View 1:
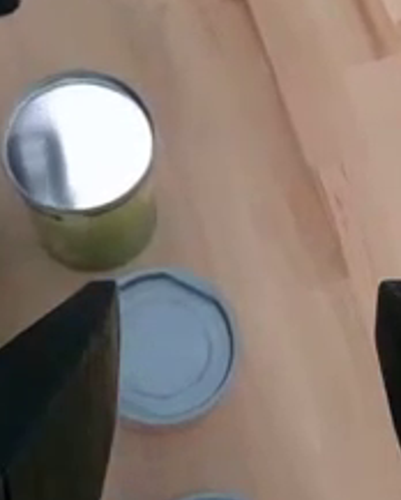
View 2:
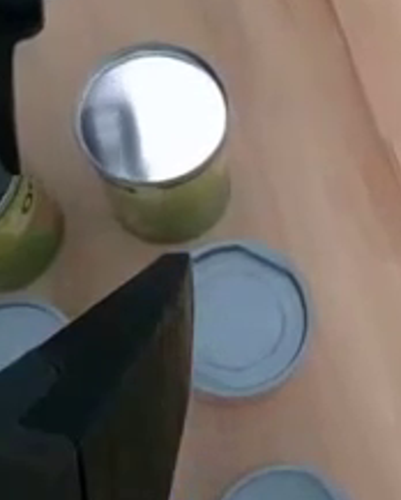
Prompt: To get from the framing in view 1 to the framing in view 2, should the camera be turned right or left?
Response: left

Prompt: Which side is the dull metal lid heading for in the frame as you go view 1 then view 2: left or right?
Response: right

